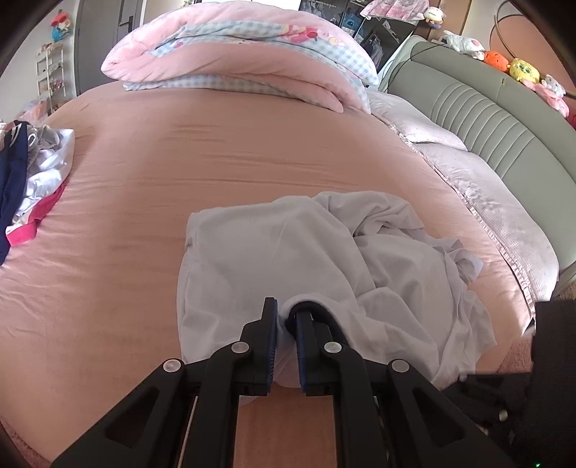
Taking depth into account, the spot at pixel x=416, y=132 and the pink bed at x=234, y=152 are 67.0 centimeters apart.
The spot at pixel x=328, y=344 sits 8.2 centimeters from the camera.
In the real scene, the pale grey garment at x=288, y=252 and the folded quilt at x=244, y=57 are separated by 62.6 centimeters, point to point.
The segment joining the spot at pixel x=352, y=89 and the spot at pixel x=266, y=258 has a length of 66.0 centimeters.
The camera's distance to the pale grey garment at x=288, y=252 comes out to 17.0 centimeters.
